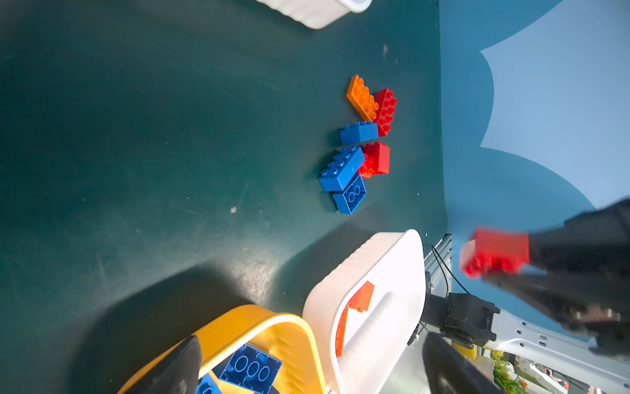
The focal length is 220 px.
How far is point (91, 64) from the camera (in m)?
0.139
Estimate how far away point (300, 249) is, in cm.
27.1
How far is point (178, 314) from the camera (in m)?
0.183
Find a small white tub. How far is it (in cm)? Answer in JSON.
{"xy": [390, 327], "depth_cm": 38.1}
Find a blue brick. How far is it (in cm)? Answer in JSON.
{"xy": [342, 168], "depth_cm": 27.0}
